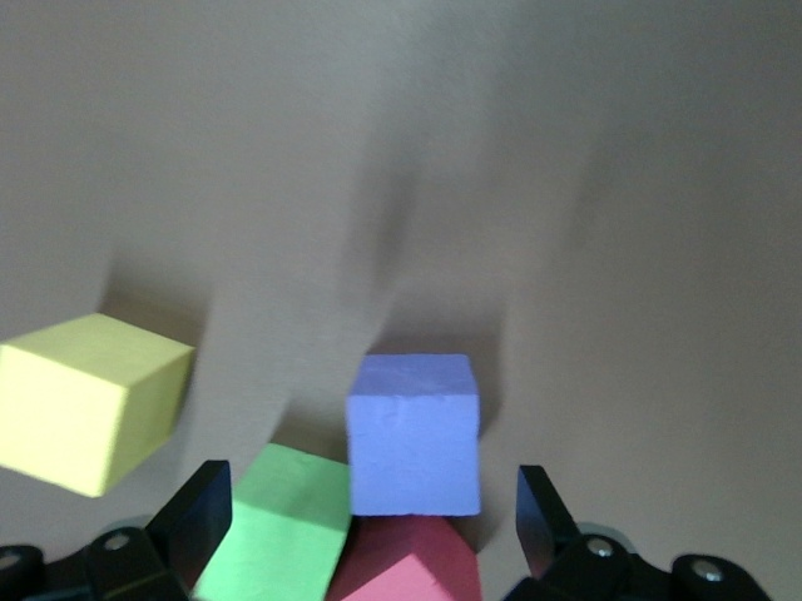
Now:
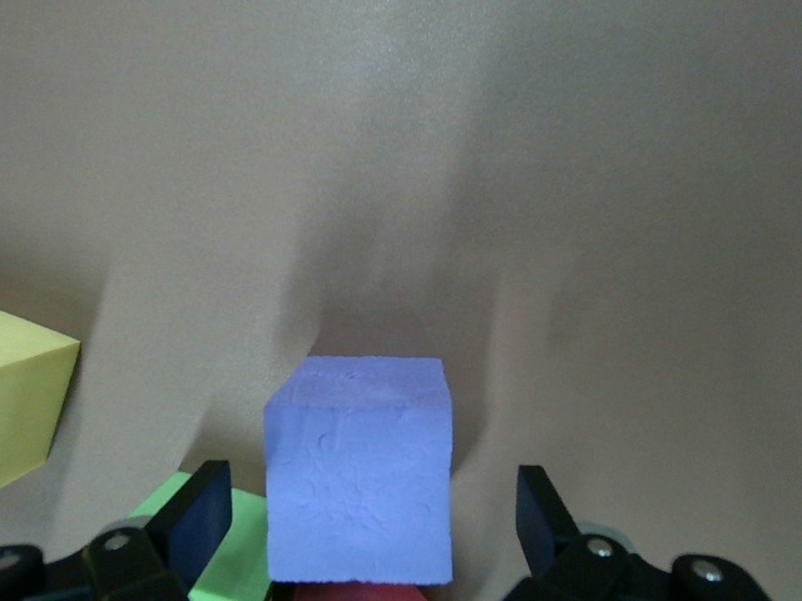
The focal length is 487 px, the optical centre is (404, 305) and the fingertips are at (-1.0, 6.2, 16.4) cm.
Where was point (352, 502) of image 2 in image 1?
[409, 460]
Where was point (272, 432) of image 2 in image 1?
[352, 413]
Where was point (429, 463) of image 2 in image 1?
[462, 432]
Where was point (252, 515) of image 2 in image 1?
[329, 473]
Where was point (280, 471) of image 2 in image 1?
[358, 440]
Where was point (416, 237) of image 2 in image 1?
[445, 263]
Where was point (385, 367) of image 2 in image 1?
[427, 363]
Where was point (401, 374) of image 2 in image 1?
[439, 369]
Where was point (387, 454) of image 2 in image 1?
[433, 427]
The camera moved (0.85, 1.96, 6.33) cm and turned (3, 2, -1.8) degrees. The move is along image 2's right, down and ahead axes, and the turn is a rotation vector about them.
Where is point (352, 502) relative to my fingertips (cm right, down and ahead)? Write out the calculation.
In image 1: (409, 460)
Lens distortion: small
Corrected for the turn = (409, 460) rotated by (-3, -2, 1.8) degrees = (387, 488)
Shift in x = 387 - 352 = 35 px
Pixels from centre = 387 - 404 = -17 px
Depth = (focal length × move right - pixels from centre × move ahead) / shift = (487 × 0.85 - (-17) × 6.33) / 35 = (413.95 - (-107.61)) / 35 = 521.56 / 35 = 14.9 cm
Right of the camera = (x - centre x) × depth / focal length = (352 - 404) × 14.9 / 487 = -1.6 cm
Down from the camera = (y - centre y) × depth / focal length = (502 - 305) × 14.9 / 487 = 6.0 cm
Offset = (right, down, depth) - fingertips = (-1.6, 6.0, 14.9) - (-1.0, 6.2, 16.4) = (-0.6, -0.2, -1.5) cm
Between the fingers? yes
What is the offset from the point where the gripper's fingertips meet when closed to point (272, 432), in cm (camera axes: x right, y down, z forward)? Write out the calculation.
In image 1: (352, 413)
Lens distortion: small
Corrected for the turn = (352, 413) rotated by (-3, -2, 1.8) degrees = (330, 439)
Shift in x = 330 - 272 = 58 px
Pixels from centre = 330 - 404 = -74 px
Depth = (focal length × move right - pixels from centre × move ahead) / shift = (487 × 0.85 - (-74) × 6.33) / 58 = (413.95 - (-468.42)) / 58 = 882.37 / 58 = 15.2 cm
Right of the camera = (x - centre x) × depth / focal length = (272 - 404) × 15.2 / 487 = -4.1 cm
Down from the camera = (y - centre y) × depth / focal length = (432 - 305) × 15.2 / 487 = 4.0 cm
Offset = (right, down, depth) - fingertips = (-4.1, 4.0, 15.2) - (-1.0, 6.2, 16.4) = (-3.1, -2.2, -1.2) cm
Between the fingers? no
